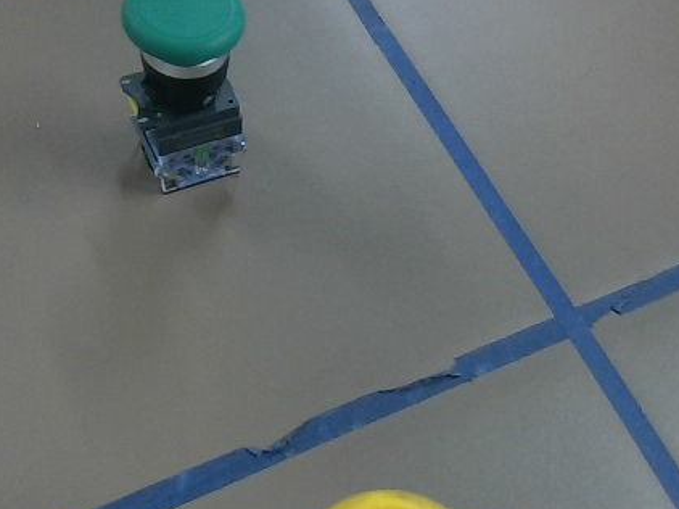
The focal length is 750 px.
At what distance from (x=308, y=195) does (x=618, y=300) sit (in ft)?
0.429

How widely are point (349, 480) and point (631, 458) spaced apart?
10.3cm

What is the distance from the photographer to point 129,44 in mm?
326

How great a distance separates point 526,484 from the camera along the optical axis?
0.843ft

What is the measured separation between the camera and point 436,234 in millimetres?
302

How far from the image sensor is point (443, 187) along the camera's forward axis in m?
0.313

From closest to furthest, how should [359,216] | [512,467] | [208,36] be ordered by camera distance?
1. [208,36]
2. [512,467]
3. [359,216]

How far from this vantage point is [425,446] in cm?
25.8

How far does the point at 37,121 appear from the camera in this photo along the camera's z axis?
0.301 meters

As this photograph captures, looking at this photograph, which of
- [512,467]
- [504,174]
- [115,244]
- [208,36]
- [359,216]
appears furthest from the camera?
[504,174]

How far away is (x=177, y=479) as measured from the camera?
0.241 metres

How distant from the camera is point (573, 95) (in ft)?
1.147

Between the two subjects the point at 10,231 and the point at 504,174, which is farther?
the point at 504,174

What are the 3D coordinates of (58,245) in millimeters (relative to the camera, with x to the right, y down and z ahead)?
(-104, -3, 276)

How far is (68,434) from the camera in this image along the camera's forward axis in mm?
243

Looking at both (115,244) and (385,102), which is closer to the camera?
(115,244)

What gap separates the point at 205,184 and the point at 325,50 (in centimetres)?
9.0

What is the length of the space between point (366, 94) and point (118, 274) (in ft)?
0.439

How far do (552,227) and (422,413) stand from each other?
0.332 feet

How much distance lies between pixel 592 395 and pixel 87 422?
0.593 ft

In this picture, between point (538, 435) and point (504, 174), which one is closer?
point (538, 435)

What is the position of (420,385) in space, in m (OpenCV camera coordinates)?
(0.029, 0.048, 0.269)

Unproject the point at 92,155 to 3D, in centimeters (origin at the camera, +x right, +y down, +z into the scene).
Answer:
(-9.8, -3.9, 29.7)
